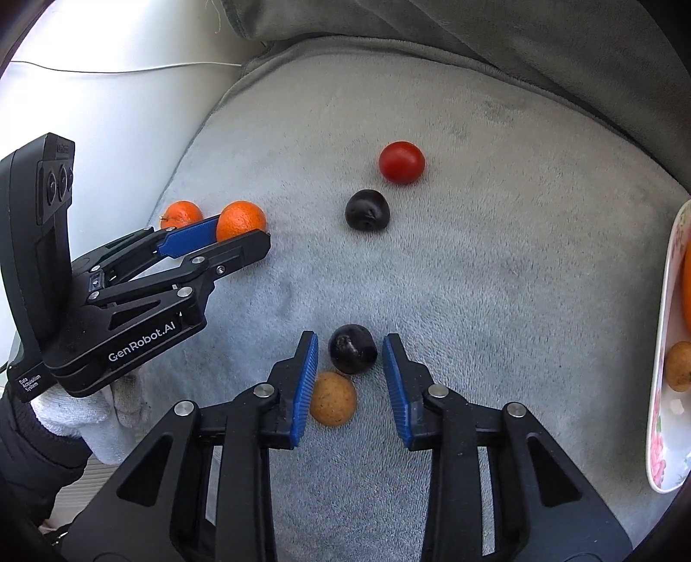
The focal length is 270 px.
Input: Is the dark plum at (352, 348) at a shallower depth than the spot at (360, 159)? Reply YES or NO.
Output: YES
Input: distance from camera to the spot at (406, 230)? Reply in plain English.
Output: Measured from the camera, the spot at (406, 230) is 5.4 inches away.
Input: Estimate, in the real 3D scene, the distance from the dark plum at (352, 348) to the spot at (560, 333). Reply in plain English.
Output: Measured point to point, the dark plum at (352, 348) and the spot at (560, 333) are 4.0 inches apart.
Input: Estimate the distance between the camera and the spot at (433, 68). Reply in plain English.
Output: From the viewpoint of this photo, the spot at (433, 68) is 6.1 inches away.
